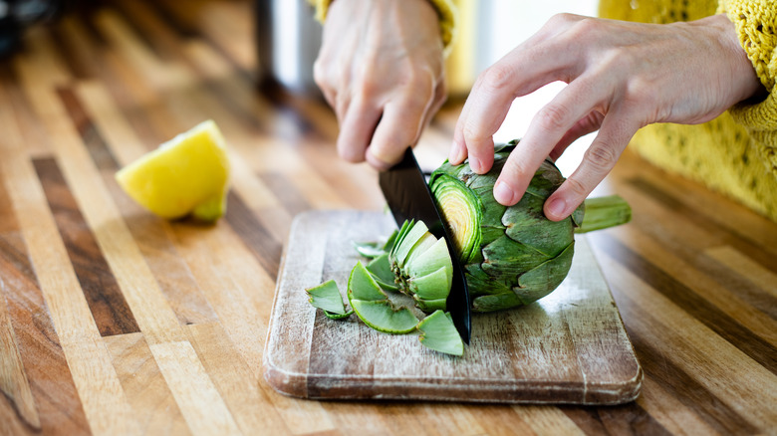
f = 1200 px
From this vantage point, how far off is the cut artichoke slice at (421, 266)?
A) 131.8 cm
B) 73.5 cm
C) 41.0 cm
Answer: B
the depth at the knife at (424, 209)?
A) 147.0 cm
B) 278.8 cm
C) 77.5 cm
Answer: C
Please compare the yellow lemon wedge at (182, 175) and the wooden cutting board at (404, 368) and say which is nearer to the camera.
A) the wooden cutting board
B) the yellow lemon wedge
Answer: A
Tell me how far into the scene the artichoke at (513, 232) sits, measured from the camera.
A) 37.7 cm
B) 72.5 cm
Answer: B
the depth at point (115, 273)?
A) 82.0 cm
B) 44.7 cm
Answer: A
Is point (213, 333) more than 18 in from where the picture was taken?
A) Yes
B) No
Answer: A
